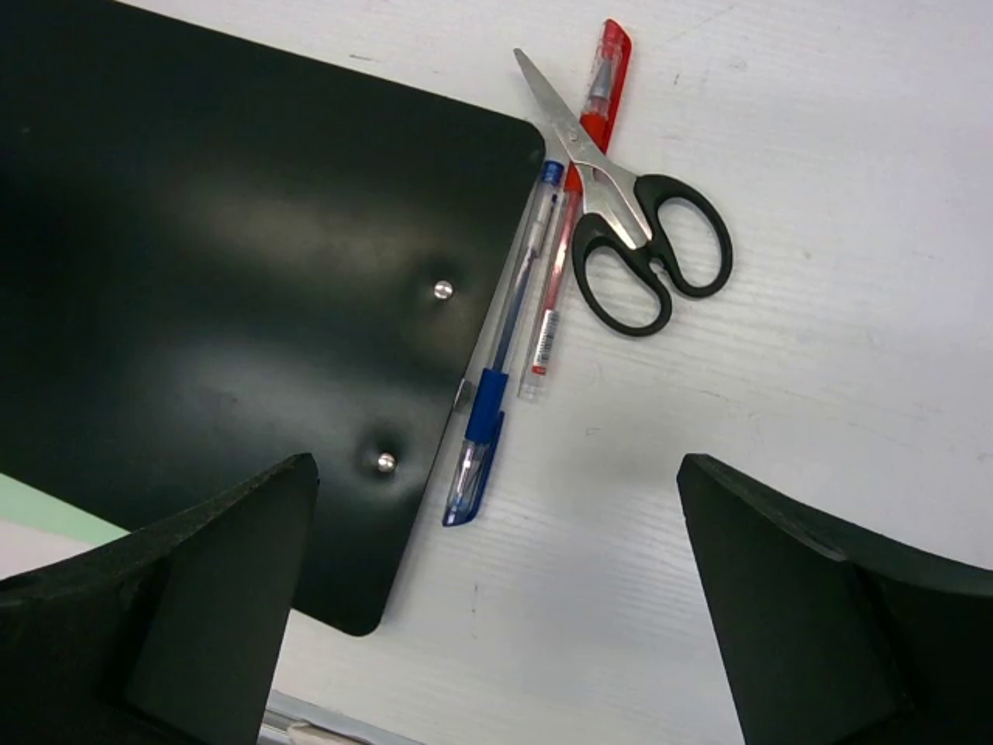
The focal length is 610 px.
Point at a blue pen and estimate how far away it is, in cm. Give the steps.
Location: (484, 427)
Edges: (458, 524), (556, 163)
Apparent size = sqrt((556 - 458)^2 + (524 - 163)^2) = 374 px
Actual size ≈ 14.7 cm
Depth = focal length * actual size / apparent size = 610 * 14.7 / 374 = 24.0 cm
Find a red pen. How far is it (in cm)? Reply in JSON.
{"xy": [598, 117], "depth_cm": 22.9}
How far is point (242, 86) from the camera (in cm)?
25.5
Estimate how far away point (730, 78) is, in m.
0.23
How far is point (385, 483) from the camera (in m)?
0.25
